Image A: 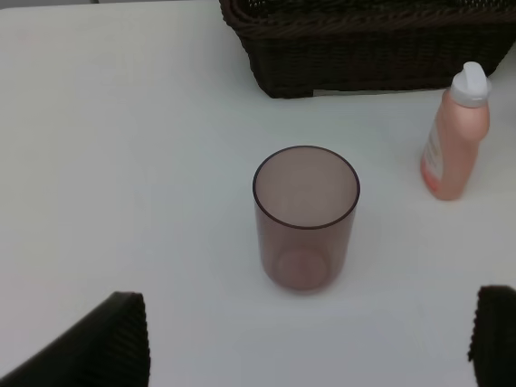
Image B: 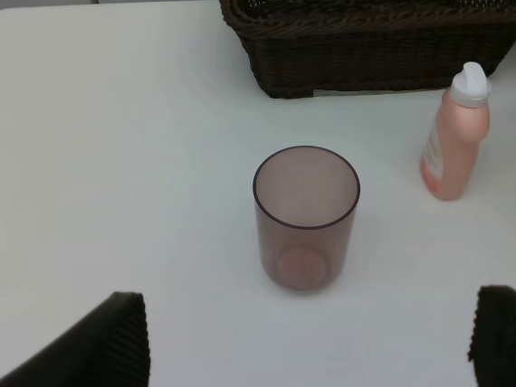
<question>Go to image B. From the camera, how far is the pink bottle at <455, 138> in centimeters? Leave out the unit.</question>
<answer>42.5</answer>
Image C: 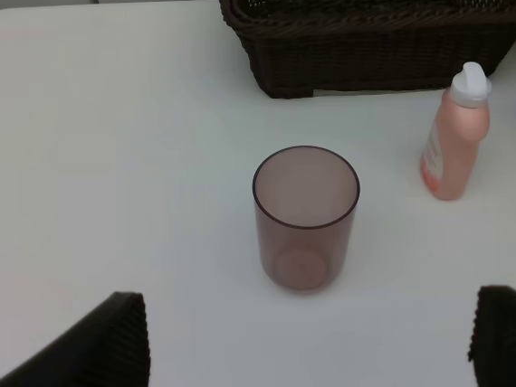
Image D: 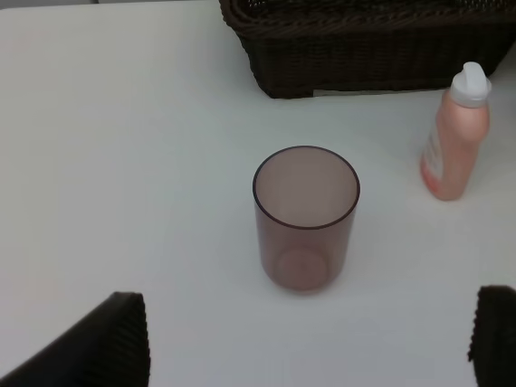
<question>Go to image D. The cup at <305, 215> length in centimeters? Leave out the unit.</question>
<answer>10.9</answer>
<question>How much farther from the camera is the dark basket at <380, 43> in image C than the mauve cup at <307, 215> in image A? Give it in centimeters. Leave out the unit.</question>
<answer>8.3</answer>
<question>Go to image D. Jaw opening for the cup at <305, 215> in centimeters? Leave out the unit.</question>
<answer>6.2</answer>
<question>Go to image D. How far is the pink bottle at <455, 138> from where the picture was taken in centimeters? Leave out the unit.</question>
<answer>42.5</answer>
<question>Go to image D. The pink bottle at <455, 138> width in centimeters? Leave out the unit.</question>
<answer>4.0</answer>
